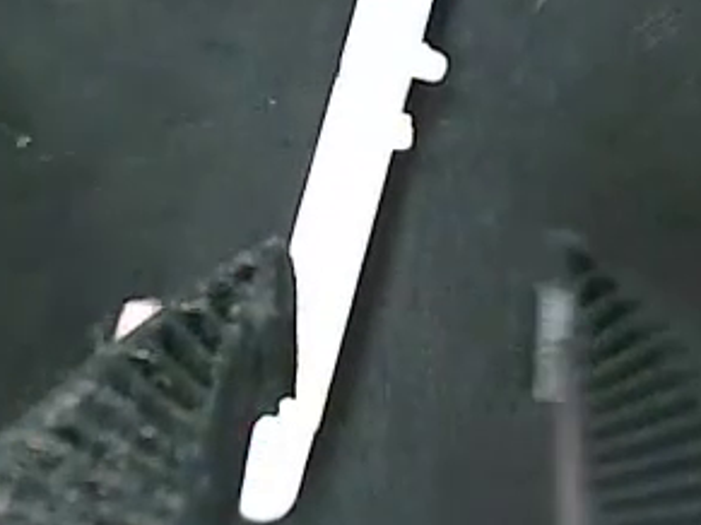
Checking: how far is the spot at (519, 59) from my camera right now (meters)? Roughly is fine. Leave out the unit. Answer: 0.18
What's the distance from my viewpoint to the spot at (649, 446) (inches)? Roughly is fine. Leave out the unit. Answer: 4
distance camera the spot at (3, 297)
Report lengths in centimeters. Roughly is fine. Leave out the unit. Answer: 19
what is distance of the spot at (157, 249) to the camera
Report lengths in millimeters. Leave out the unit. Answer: 188
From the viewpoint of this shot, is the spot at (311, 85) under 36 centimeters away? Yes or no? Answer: Yes
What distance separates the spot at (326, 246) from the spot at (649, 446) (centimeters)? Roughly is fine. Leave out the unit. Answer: 9
